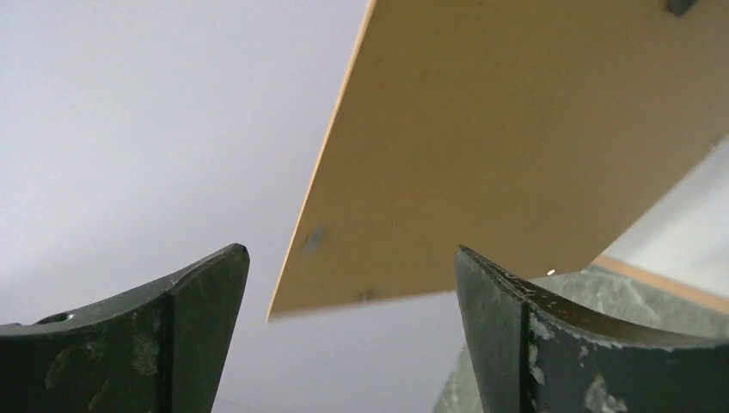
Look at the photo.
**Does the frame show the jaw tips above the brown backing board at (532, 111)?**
No.

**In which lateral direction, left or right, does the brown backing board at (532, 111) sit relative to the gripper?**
Right.

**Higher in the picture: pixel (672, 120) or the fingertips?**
Pixel (672, 120).

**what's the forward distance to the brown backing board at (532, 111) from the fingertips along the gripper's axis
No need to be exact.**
0.10 m.

